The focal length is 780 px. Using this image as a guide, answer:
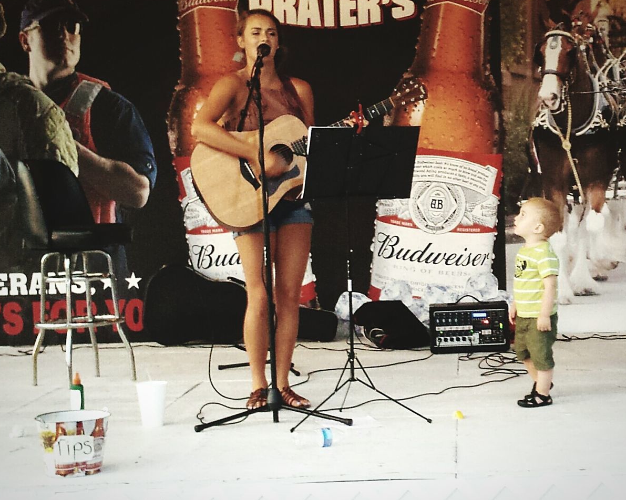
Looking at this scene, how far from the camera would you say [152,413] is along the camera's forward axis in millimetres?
2895

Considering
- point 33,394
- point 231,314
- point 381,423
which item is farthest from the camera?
point 231,314

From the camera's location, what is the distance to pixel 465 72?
4.95 metres

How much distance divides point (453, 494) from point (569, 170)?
130 inches

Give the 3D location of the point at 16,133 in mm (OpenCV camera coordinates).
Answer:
(-1952, -767, 5153)

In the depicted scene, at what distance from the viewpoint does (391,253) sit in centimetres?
511

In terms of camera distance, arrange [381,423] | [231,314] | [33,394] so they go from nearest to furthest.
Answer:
[381,423]
[33,394]
[231,314]

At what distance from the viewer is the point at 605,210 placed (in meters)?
4.95

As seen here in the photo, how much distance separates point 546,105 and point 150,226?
2.70m

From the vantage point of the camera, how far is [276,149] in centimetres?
323

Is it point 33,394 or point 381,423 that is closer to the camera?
point 381,423

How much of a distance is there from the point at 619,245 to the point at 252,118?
2797 mm

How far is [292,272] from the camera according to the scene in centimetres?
311

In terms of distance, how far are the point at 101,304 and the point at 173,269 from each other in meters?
0.60

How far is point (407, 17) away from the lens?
5.01m

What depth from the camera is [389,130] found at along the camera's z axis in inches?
115

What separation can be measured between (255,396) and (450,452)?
0.91 metres

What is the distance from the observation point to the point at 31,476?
7.62 ft

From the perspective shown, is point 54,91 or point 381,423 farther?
point 54,91

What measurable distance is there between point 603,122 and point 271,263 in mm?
3028

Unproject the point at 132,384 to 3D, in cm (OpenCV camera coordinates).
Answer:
(-88, 65, 380)

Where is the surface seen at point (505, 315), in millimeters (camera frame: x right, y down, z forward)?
(1088, 372, 4395)
